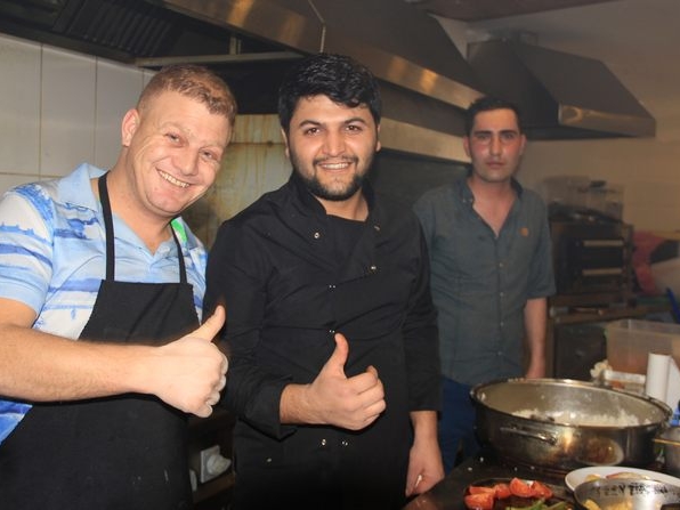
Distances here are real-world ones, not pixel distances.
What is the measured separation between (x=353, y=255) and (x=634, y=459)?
0.76 m

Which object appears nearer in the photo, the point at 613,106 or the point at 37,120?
the point at 37,120

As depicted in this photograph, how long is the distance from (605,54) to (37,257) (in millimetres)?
4238

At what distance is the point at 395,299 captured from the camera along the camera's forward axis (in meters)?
1.66

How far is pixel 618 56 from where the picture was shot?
4.41 m

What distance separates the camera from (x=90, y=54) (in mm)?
2229

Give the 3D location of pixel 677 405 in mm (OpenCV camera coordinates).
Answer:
(881, 394, 1711)

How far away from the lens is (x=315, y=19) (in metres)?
1.97

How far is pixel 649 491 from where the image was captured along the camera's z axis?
1.20 meters

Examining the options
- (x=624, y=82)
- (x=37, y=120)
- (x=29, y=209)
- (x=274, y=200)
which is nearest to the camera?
(x=29, y=209)

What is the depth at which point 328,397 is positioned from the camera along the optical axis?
4.29 feet

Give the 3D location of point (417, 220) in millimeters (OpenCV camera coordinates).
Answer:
(216, -96, 1819)

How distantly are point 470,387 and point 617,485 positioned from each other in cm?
125

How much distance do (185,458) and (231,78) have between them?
4.92ft

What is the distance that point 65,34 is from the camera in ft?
6.67

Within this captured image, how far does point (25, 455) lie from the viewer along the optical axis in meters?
1.08

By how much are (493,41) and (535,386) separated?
2.73 m

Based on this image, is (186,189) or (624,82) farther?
(624,82)

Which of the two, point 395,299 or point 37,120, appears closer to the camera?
point 395,299

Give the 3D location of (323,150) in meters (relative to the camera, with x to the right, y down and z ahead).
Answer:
(-0.04, -0.25, 1.56)

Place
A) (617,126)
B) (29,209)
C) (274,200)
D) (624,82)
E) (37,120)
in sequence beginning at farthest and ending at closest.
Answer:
(624,82)
(617,126)
(37,120)
(274,200)
(29,209)

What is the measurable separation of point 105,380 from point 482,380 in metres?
1.79

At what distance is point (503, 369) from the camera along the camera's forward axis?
248cm
